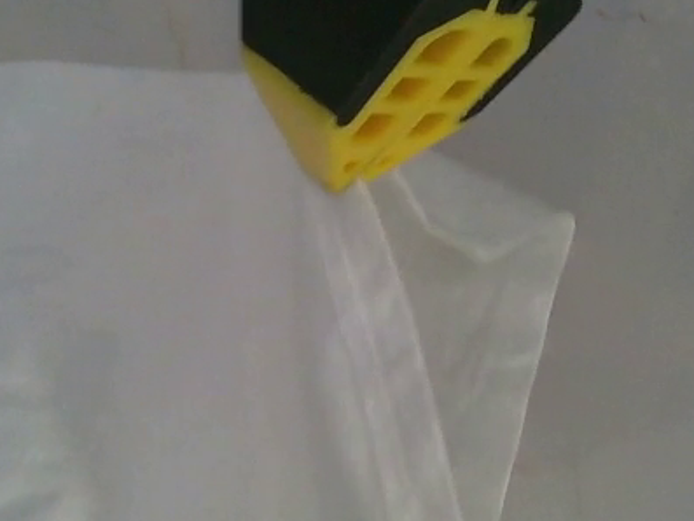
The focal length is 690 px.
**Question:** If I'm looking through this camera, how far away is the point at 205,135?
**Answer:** around 35.1 centimetres

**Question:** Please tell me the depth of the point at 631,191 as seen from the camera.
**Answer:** around 29.9 centimetres

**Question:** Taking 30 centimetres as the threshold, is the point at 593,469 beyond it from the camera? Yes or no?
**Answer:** no

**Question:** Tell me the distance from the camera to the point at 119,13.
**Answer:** around 41.2 centimetres

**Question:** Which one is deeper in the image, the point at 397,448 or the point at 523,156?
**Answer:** the point at 523,156

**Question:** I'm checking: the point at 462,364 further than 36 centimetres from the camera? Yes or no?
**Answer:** no

